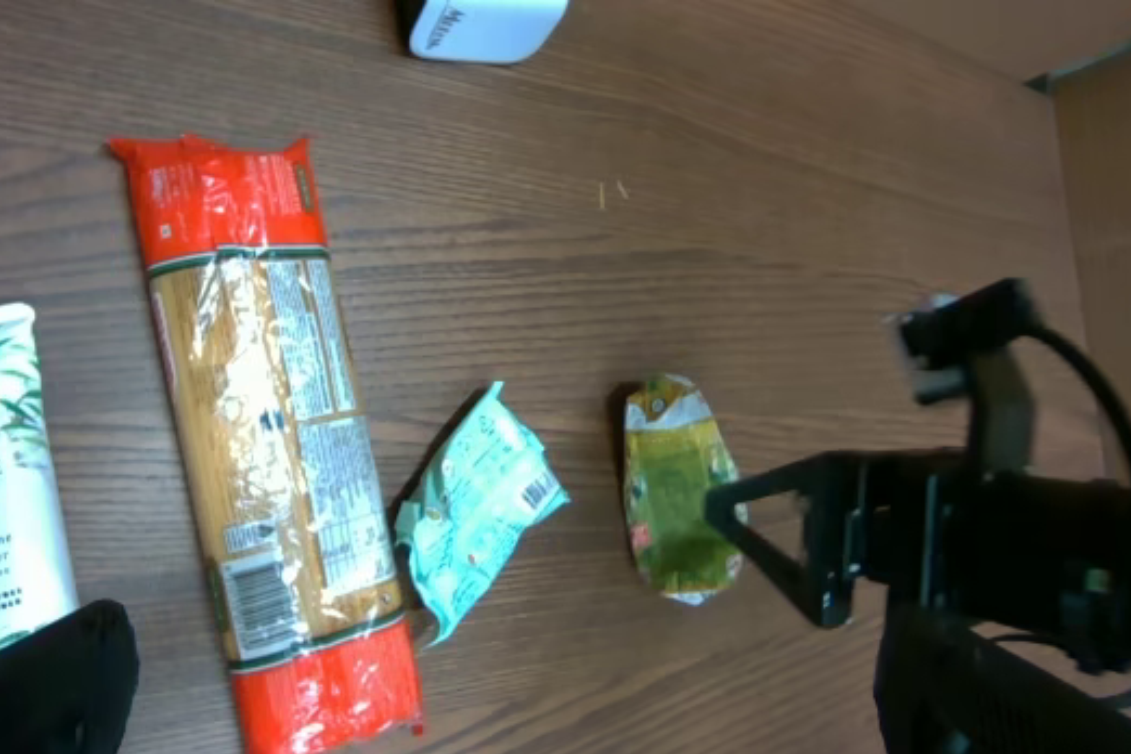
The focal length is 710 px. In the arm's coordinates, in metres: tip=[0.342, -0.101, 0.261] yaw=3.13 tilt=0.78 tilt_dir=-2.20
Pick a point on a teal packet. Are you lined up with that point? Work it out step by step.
Teal packet: at (488, 490)
Where the gripper would land if it went straight down: (208, 541)
Offset right in the picture ≈ 0.138 m
Offset up in the picture ≈ 0.024 m
Picture right, in the arm's axes = (cos(yaw), sin(yaw)) = (cos(3.13), sin(3.13)) = (-1.000, 0.012)
Picture up, in the arm's axes = (-sin(yaw), cos(yaw)) = (-0.012, -1.000)
Move = offset right × picture right + offset up × picture up = 0.138 × (-1.000, 0.012) + 0.024 × (-0.012, -1.000) = (-0.138, -0.022) m
New position = tip + move = (0.342, -0.101) + (-0.138, -0.022) = (0.204, -0.123) m
Distance to move = √((-0.138)² + (-0.022)²) = 0.140 m
Lined up (within 0.02 m)? 0.140 ≥ 0.02, so no
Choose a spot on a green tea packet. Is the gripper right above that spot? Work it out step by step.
Green tea packet: at (677, 453)
Where the gripper would land if it went straight down: (208, 541)
Offset right in the picture ≈ 0.246 m
Offset up in the picture ≈ 0.046 m
Picture right, in the arm's axes = (cos(yaw), sin(yaw)) = (cos(3.13), sin(3.13)) = (-1.000, 0.012)
Picture up, in the arm's axes = (-sin(yaw), cos(yaw)) = (-0.012, -1.000)
Move = offset right × picture right + offset up × picture up = 0.246 × (-1.000, 0.012) + 0.046 × (-0.012, -1.000) = (-0.247, -0.043) m
New position = tip + move = (0.342, -0.101) + (-0.247, -0.043) = (0.095, -0.144) m
Distance to move = √((-0.247)² + (-0.043)²) = 0.251 m
Lined up (within 0.02 m)? 0.251 ≥ 0.02, so no
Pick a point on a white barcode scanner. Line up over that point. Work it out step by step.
White barcode scanner: at (464, 31)
Where the gripper would land if it went straight down: (208, 541)
Offset right in the picture ≈ 0.116 m
Offset up in the picture ≈ 0.282 m
Picture right, in the arm's axes = (cos(yaw), sin(yaw)) = (cos(3.13), sin(3.13)) = (-1.000, 0.012)
Picture up, in the arm's axes = (-sin(yaw), cos(yaw)) = (-0.012, -1.000)
Move = offset right × picture right + offset up × picture up = 0.116 × (-1.000, 0.012) + 0.282 × (-0.012, -1.000) = (-0.119, -0.281) m
New position = tip + move = (0.342, -0.101) + (-0.119, -0.281) = (0.223, -0.382) m
Distance to move = √((-0.119)² + (-0.281)²) = 0.305 m
Lined up before the move (within 0.02 m)? 0.305 ≥ 0.02, so no
